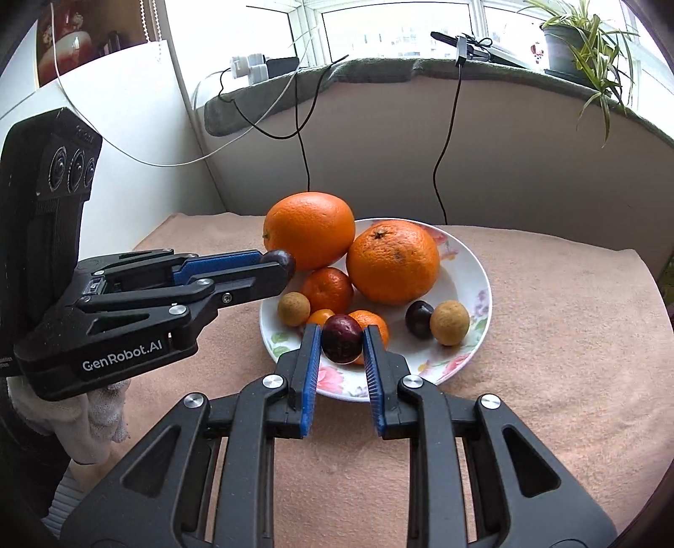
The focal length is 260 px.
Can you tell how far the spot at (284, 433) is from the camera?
Its depth is about 6.5 cm.
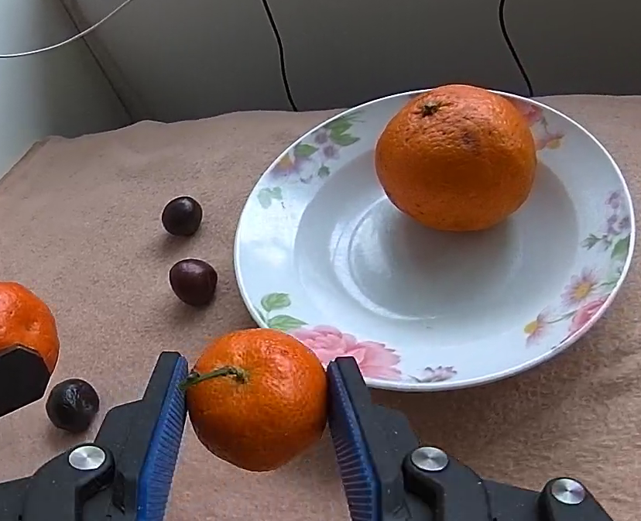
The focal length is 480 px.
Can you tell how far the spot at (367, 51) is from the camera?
Its depth is about 42.4 cm.
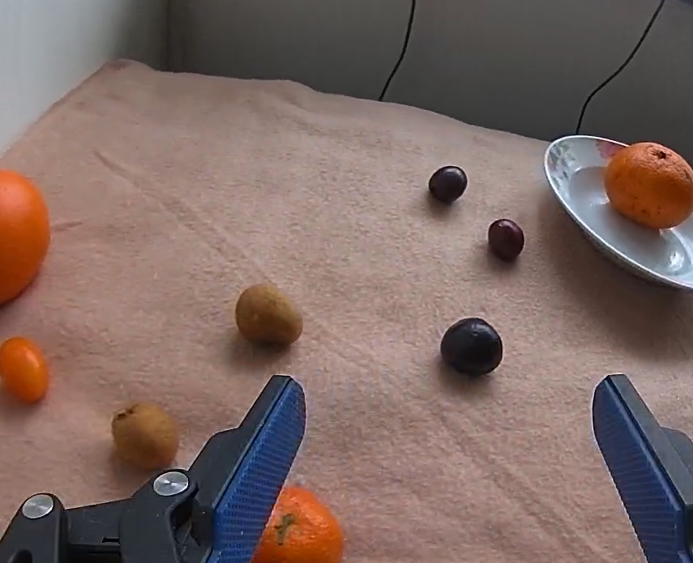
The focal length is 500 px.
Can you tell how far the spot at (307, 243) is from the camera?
Its depth is about 27.1 cm.
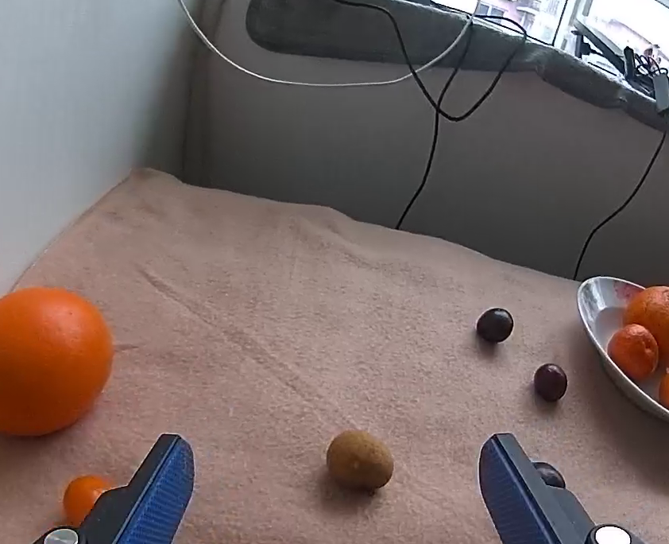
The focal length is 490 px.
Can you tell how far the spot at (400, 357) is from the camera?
Its depth is about 28.6 cm.
